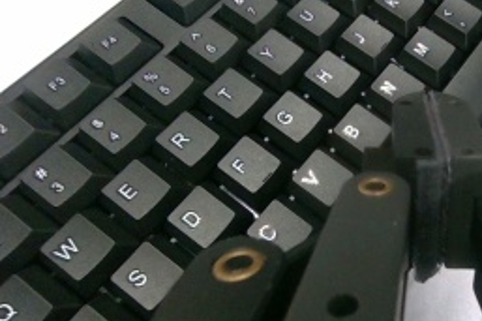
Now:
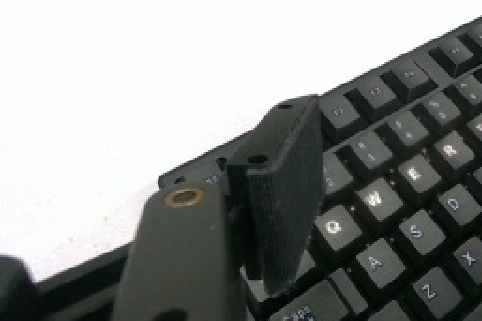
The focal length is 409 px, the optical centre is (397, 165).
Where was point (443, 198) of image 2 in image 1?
[175, 215]
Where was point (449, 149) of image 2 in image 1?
[179, 138]
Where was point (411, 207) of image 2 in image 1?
[140, 239]
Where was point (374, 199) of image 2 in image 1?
[68, 251]
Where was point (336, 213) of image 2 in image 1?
[7, 291]
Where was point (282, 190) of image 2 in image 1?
on the gripper
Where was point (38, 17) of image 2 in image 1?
out of view
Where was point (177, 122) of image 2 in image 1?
out of view
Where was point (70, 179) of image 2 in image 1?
out of view
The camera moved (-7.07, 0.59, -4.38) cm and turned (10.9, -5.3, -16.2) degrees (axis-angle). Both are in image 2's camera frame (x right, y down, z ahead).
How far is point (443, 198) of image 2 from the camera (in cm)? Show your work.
Match in image 1: (175, 215)
Lens distortion: small
Corrected for the turn = (175, 215) rotated by (-10.9, 5.3, 16.2) degrees = (201, 233)
Parallax in x = 201 - 443 = -242 px
Pixels from centre = 201 - 397 = -196 px
Depth = (focal length * move right - pixels from centre * move ahead) / parallax = (409 * (-7.07) - (-196) * (-4.38)) / (-242) = (-2891.63 - 858.48) / (-242) = -3750.11 / (-242) = 15.5 cm
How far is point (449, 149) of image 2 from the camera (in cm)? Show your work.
Match in image 1: (179, 138)
Lens distortion: small
Corrected for the turn = (179, 138) rotated by (-10.9, 5.3, 16.2) degrees = (231, 163)
Parallax in x = 231 - 449 = -218 px
Pixels from centre = 231 - 397 = -166 px
Depth = (focal length * move right - pixels from centre * move ahead) / parallax = (409 * (-7.07) - (-166) * (-4.38)) / (-218) = (-2891.63 - 727.08) / (-218) = -3618.71 / (-218) = 16.6 cm
